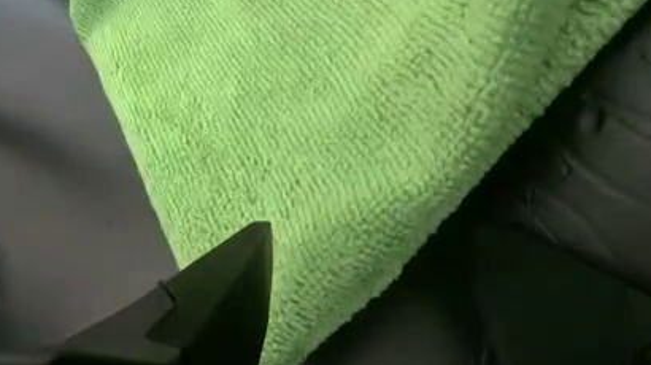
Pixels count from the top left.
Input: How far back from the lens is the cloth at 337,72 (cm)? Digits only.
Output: 12.7
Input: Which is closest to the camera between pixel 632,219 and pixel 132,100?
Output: pixel 632,219
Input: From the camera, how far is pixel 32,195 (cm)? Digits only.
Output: 25.9
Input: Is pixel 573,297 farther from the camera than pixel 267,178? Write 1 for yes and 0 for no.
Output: 0
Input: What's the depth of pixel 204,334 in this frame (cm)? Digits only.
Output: 6.4
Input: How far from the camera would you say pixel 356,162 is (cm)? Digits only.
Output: 11.7
